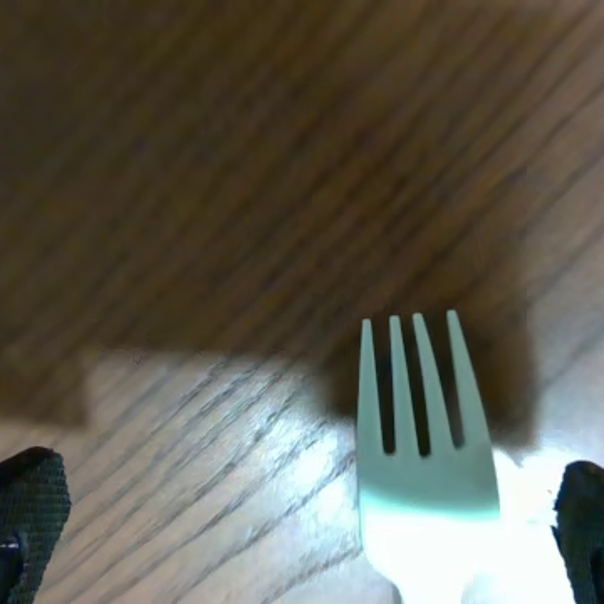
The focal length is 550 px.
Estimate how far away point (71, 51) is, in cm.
9.0
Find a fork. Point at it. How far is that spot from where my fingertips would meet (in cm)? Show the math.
Where the fingertips would meet: pixel (305, 499), depth ~ 9.5 cm
Fork: pixel (430, 494), depth ~ 9.3 cm
Forward = object depth - fingertip depth = 9.3 - 9.5 = -0.2 cm
Right of the fingertips ~ 2.1 cm
Down from the fingertips ~ -0.2 cm
Straight-line distance = sqrt(forward**2 + right**2 + down**2) = sqrt((-0.2)**2 + 2.1**2 + (-0.2)**2) = 2.1 cm
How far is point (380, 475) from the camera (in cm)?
9.5
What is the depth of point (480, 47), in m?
0.087
